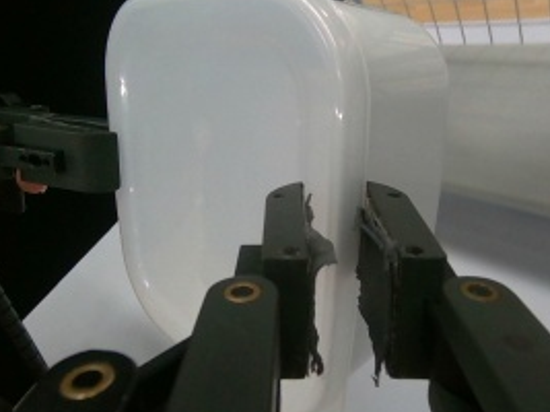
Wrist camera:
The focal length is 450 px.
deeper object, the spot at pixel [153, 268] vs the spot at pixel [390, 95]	The spot at pixel [153, 268]
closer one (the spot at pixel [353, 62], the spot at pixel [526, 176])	The spot at pixel [353, 62]
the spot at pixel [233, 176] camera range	0.140 meters
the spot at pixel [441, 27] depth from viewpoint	0.427 meters
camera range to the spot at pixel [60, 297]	0.478 meters
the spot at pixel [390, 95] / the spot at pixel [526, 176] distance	0.208 meters
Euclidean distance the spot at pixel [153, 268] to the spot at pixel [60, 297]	0.349 meters
